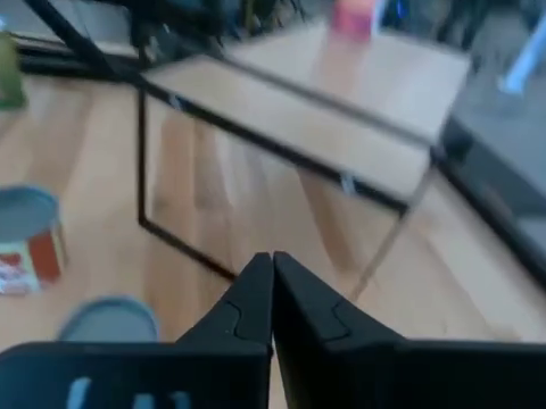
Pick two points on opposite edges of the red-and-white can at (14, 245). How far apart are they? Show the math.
Actual size ≈ 8.2 cm
Edge pixels: (6, 186), (21, 293)
Size in pixels = √((21 − 6)² + (293 − 186)²) = 108 px
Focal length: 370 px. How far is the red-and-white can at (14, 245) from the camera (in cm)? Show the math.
Depth = focal length × actual size ÷ size in pixels = 370 × 8.2 ÷ 108 = 28.1 cm
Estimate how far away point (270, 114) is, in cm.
25.3
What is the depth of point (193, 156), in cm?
46.3
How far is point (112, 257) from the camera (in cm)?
32.3
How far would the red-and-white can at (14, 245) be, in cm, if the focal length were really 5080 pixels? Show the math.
Depth = focal length × actual size ÷ size in pixels = 5080 × 8.2 ÷ 108 = 385.7 cm
